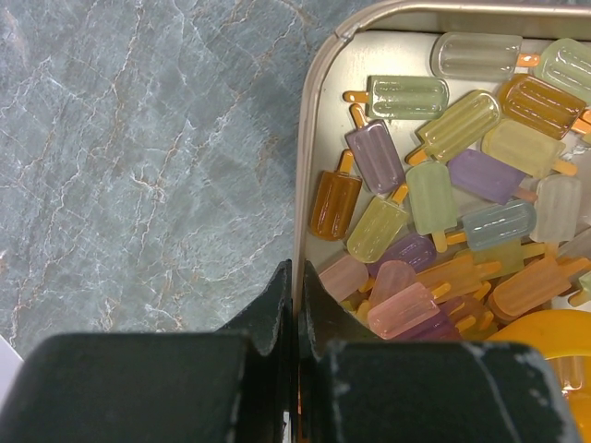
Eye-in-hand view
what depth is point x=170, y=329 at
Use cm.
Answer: 23.9 centimeters
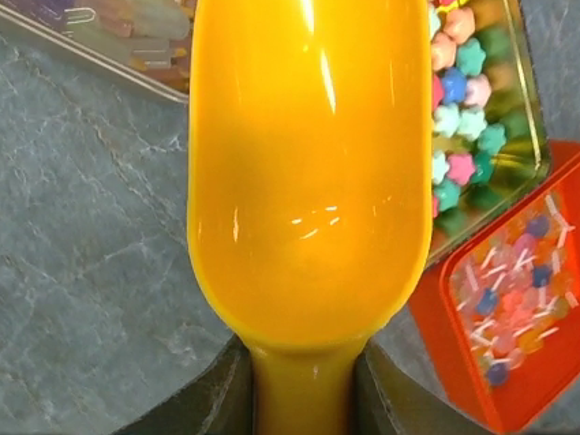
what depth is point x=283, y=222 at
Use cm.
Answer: 12.4 centimeters
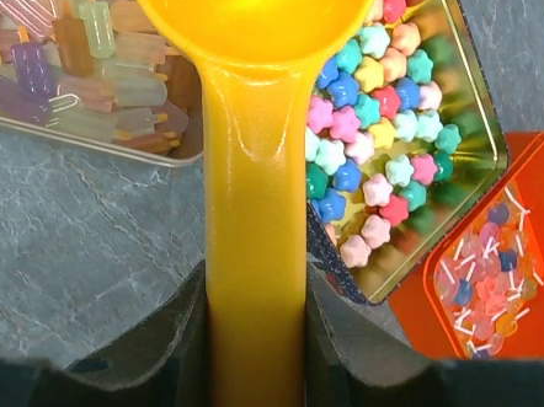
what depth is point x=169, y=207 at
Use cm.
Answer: 28.2 centimeters
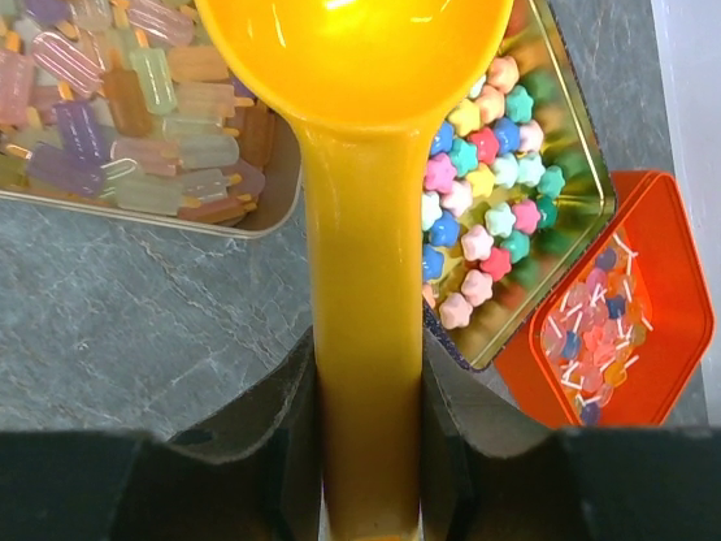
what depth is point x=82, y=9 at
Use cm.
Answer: 20.9 centimeters
